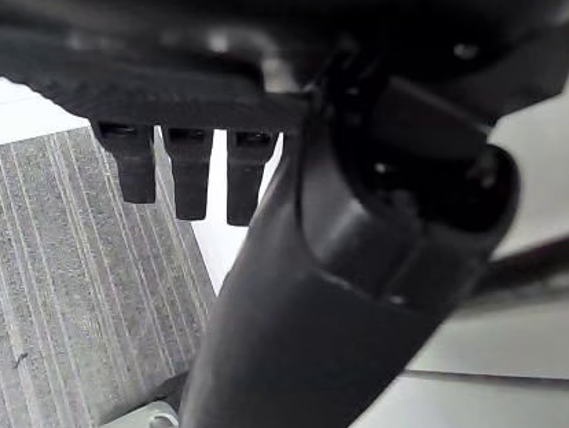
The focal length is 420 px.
Q: Ranking pixel (68, 329) and pixel (369, 351) by distance from the camera, which comes out farther?
A: pixel (68, 329)
Q: Give me the depth of pixel (188, 238).
A: about 722 mm
Q: How far off is pixel (557, 150) from whoever took this picture?
A: about 111 mm
